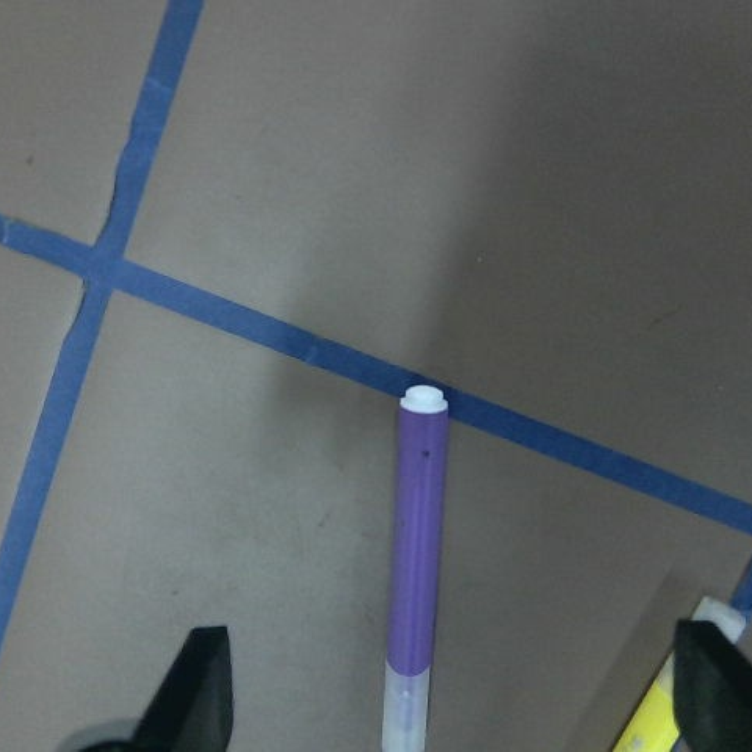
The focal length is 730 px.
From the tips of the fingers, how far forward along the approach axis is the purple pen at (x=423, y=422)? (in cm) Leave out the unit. 7.1
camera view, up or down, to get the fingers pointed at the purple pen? up
